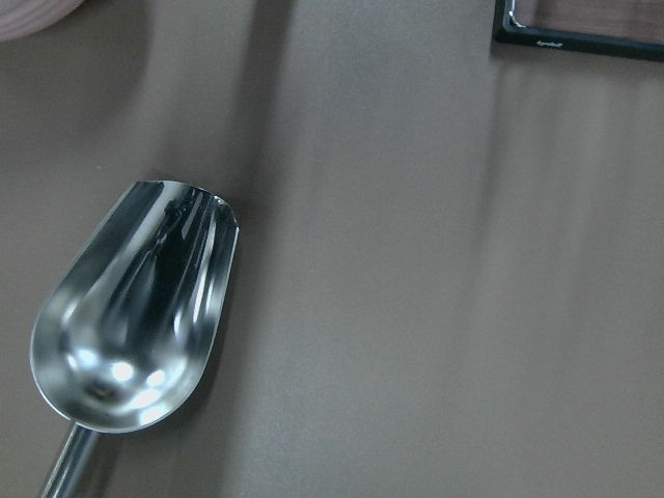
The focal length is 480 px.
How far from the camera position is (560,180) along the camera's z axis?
0.311m

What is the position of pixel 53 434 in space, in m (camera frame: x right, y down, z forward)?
(-0.181, 0.121, 0.310)

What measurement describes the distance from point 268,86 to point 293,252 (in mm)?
107

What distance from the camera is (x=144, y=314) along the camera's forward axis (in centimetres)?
28.0

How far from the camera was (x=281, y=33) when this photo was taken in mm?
305

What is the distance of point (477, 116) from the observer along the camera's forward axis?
308mm

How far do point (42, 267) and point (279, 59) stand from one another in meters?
0.202

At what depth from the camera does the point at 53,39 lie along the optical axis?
302 millimetres

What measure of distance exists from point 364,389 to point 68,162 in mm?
239

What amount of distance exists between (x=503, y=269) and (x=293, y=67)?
188 mm

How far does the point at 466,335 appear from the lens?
31.3cm

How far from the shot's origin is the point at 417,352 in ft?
1.027

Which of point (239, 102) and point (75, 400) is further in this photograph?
point (239, 102)

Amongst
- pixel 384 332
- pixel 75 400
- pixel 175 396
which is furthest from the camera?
pixel 384 332

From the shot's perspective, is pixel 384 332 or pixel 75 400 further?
pixel 384 332

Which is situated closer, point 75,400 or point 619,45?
point 75,400

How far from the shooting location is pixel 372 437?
1.031 ft

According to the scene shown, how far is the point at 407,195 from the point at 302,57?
0.110m

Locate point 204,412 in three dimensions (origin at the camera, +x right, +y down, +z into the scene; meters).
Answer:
(-0.083, 0.107, 0.311)

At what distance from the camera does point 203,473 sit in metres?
0.312

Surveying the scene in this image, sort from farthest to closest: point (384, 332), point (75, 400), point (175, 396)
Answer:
point (384, 332)
point (175, 396)
point (75, 400)

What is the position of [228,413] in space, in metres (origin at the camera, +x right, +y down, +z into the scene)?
(-0.068, 0.108, 0.312)

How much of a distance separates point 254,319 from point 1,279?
164 mm
